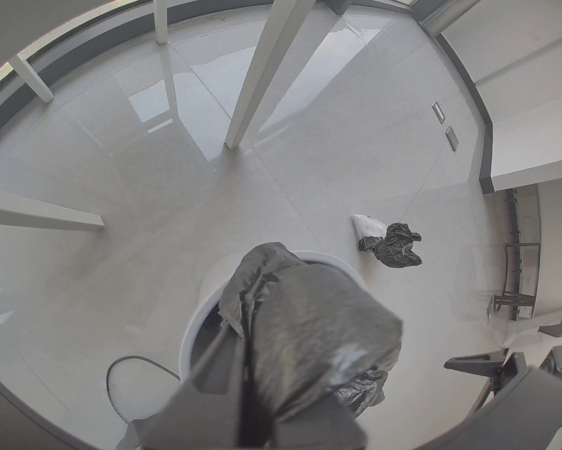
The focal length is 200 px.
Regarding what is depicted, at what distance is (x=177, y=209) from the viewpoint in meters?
0.361

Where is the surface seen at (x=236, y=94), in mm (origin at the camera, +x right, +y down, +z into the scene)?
(-99, -319, 420)

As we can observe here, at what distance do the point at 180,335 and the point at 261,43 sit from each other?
0.504 meters

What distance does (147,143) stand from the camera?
336mm

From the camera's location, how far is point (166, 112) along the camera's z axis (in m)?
0.352

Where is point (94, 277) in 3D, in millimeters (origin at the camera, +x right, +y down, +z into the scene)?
(-361, 113, 283)

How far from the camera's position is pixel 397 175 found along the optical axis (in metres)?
0.637

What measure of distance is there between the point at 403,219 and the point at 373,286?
25.4 centimetres

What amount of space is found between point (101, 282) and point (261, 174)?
41.3 centimetres

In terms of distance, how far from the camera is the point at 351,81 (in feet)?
1.929

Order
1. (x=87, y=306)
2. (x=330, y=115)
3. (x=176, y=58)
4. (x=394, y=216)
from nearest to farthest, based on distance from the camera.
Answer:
(x=87, y=306)
(x=176, y=58)
(x=330, y=115)
(x=394, y=216)

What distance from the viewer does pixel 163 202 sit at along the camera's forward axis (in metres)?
0.349

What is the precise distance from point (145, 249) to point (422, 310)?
3.096 ft

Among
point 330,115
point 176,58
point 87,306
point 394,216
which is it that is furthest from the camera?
point 394,216

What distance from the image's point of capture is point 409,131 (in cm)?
70.2

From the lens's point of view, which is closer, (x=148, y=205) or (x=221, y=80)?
(x=148, y=205)

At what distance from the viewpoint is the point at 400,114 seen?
68.7 centimetres

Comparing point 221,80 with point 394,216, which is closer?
point 221,80

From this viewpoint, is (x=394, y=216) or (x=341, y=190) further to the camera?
(x=394, y=216)

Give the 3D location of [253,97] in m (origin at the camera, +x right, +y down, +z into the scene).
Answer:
(-0.033, -0.177, 0.245)

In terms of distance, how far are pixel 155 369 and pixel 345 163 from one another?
0.689 metres

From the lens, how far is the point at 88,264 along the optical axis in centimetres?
27.9

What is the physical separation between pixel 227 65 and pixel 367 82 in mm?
524
